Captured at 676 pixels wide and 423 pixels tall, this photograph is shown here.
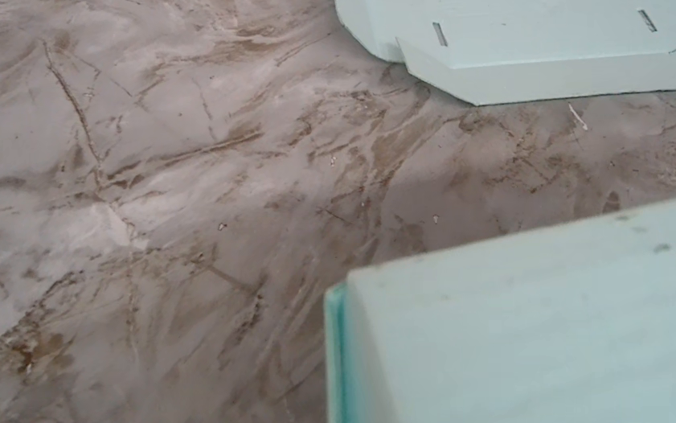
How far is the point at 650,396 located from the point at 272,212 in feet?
0.684

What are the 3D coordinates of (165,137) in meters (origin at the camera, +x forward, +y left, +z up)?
(0.280, 0.089, 0.037)

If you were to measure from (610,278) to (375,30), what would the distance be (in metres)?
0.257

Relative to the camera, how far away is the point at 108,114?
11.20 inches

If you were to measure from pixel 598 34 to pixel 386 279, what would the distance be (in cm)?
32.4

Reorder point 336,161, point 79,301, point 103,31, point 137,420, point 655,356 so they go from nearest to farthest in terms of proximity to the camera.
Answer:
point 655,356, point 137,420, point 79,301, point 336,161, point 103,31

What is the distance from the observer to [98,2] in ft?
1.057

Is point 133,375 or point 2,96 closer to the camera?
point 133,375

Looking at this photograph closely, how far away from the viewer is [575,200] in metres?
0.277

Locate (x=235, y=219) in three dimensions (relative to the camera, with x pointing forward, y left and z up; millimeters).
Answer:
(260, 48, -3)

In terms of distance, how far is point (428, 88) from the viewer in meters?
0.307

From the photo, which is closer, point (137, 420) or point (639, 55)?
point (137, 420)

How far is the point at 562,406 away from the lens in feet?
0.222

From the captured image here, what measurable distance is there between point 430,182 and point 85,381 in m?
0.174

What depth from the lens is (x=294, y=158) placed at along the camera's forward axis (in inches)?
10.97

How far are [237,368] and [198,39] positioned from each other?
18.1 cm

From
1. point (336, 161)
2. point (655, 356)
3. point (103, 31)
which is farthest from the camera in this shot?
point (103, 31)

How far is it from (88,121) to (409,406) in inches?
10.36

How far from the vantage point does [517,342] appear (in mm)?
73

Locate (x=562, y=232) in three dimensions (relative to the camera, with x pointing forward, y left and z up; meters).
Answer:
(0.083, -0.035, -0.003)

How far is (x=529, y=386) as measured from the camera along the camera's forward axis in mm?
69

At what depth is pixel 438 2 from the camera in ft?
1.117
